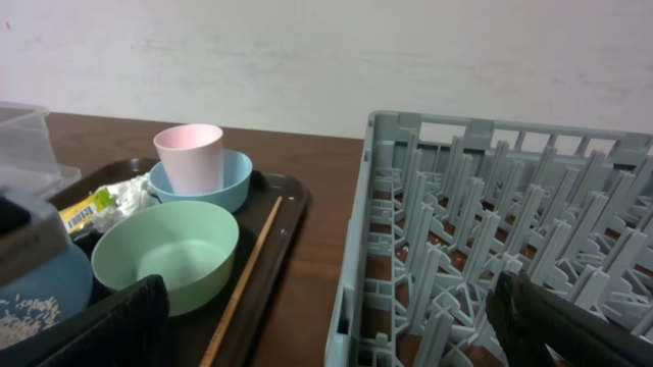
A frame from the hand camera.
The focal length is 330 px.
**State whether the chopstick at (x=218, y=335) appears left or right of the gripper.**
Left.

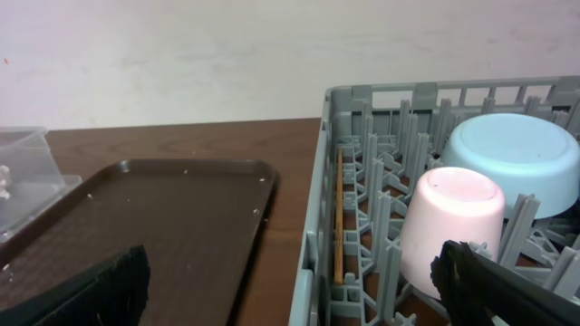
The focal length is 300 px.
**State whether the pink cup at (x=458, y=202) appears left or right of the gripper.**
Right.

